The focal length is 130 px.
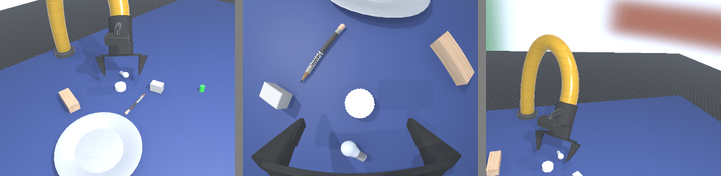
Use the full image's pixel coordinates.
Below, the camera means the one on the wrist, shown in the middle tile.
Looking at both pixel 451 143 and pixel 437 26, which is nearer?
pixel 451 143

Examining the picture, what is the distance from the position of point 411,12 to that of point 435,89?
0.426ft

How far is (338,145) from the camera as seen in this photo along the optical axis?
159mm

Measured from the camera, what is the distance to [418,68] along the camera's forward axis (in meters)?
0.174

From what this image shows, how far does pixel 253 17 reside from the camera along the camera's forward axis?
175 mm

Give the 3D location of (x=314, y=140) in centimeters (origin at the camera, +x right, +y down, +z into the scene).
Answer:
(-6.4, 7.4, 15.8)

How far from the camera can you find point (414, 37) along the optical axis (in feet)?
0.587

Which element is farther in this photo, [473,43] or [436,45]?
[473,43]

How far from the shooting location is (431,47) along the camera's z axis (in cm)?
17.8

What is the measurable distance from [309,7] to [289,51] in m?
0.088

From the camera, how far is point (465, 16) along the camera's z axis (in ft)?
0.637

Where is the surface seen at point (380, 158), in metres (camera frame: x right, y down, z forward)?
(0.029, 0.100, 0.159)

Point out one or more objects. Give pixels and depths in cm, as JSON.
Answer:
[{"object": "block", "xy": [275, 95], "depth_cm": 13.3}, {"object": "pencil", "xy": [322, 51], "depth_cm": 16.3}, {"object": "bulb", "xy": [353, 151], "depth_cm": 14.0}, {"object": "cap", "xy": [359, 103], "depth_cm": 15.1}]

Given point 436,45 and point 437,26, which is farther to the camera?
point 437,26

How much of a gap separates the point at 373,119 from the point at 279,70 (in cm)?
15.9

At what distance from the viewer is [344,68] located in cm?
17.0

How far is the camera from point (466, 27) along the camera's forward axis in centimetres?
19.0

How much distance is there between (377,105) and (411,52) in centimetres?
9.6
